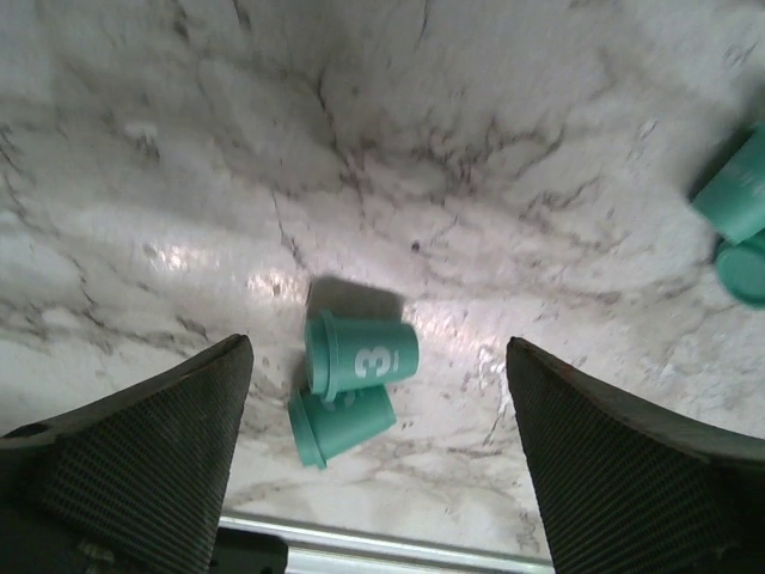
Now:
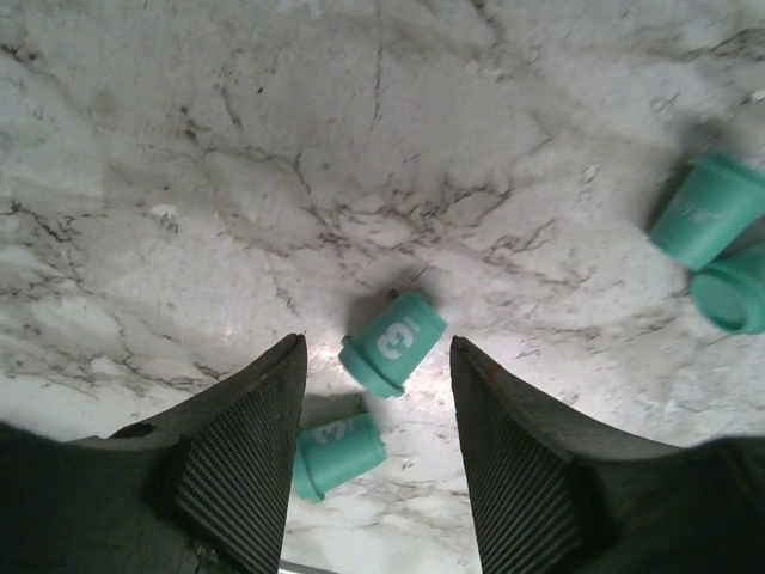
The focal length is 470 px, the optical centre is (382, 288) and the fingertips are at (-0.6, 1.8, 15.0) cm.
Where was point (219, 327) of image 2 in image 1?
[209, 276]
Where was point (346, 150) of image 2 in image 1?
[381, 72]
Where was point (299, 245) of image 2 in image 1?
[313, 187]
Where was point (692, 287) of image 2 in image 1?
[720, 258]
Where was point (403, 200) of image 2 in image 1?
[441, 141]
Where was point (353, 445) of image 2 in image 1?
[362, 411]
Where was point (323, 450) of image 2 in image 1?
[331, 417]
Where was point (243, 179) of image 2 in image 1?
[248, 99]
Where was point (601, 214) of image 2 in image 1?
[648, 175]
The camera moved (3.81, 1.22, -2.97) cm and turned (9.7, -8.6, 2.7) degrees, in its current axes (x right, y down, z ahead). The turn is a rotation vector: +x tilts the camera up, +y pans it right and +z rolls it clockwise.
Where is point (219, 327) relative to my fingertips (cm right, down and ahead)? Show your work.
Match in image 1: (209, 276)
Lens distortion: small
Without the rotation = (209, 276) rotated by (-9.7, 8.6, -2.7) degrees = (286, 361)
Disparity in x = 286 - 219 = 67 px
Pixels from centre = 286 - 382 = -96 px
Depth = (focal length * move right - pixels from centre * move ahead) / disparity = (470 * 3.81 - (-96) * (-2.97)) / 67 = (1790.7 - 285.12) / 67 = 1505.58 / 67 = 22.5 cm
Right of the camera = (x - centre x) * depth / focal length = (219 - 382) * 22.5 / 470 = -7.8 cm
Down from the camera = (y - centre y) * depth / focal length = (327 - 288) * 22.5 / 470 = 1.9 cm
Offset = (right, down, depth) - fingertips = (-7.8, 1.9, 22.5) - (-0.6, 1.8, 15.0) = (-7.2, 0.1, 7.5) cm
If I closed now, would that point be between the fingertips? no
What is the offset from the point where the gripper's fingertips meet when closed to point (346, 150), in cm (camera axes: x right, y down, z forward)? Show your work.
Match in image 1: (381, 72)
Lens distortion: small
Without the rotation = (381, 72) rotated by (-9.7, 8.6, -2.7) degrees = (442, 159)
Disparity in x = 442 - 346 = 96 px
Pixels from centre = 442 - 382 = 60 px
Depth = (focal length * move right - pixels from centre * move ahead) / disparity = (470 * 3.81 - 60 * (-2.97)) / 96 = (1790.7 - (-178.2)) / 96 = 1968.9 / 96 = 20.5 cm
Right of the camera = (x - centre x) * depth / focal length = (346 - 382) * 20.5 / 470 = -1.6 cm
Down from the camera = (y - centre y) * depth / focal length = (150 - 288) * 20.5 / 470 = -6.0 cm
Offset = (right, down, depth) - fingertips = (-1.6, -6.0, 20.5) - (-0.6, 1.8, 15.0) = (-1.0, -7.8, 5.5) cm
If I closed now, would that point be between the fingertips? no
